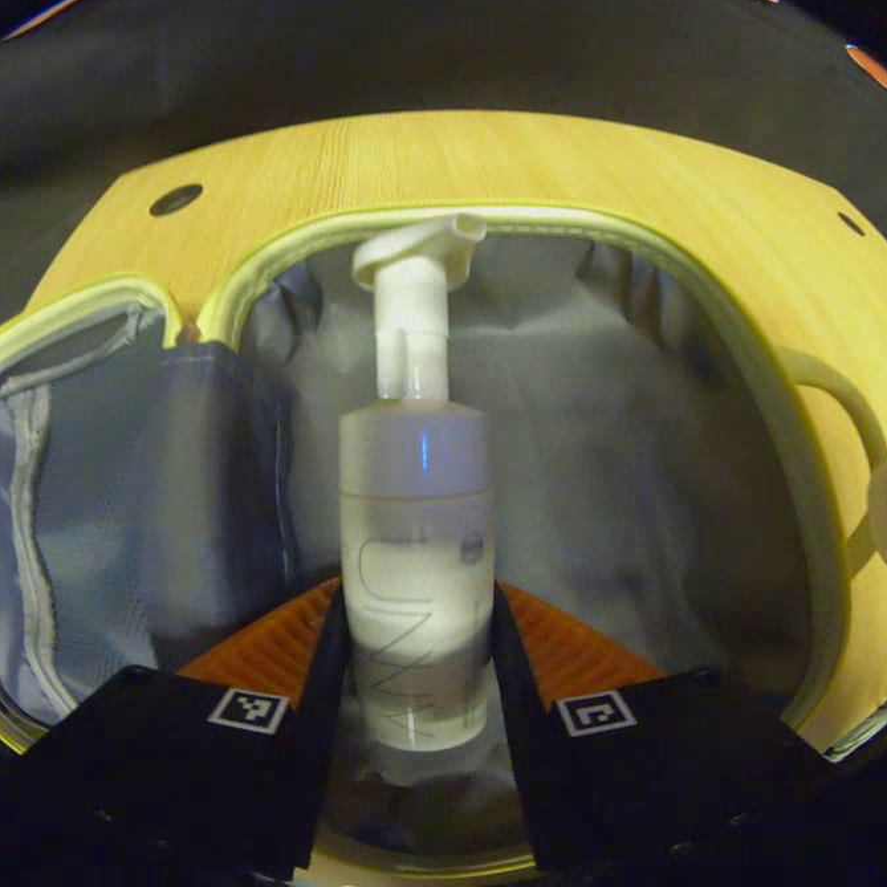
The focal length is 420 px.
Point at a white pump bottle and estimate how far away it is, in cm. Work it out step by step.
Position in the image: (414, 440)
Opposite edges: (340, 485), (488, 481)
Size in the image = sqrt((488 - 340)^2 + (485 - 481)^2) = 148 px
True size: about 4.1 cm
Distance from the camera = focal length * true size / size in the image = 420 * 4.1 / 148 = 11.6 cm
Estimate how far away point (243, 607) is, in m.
0.120
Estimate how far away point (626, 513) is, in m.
0.189
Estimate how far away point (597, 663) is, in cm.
8.3
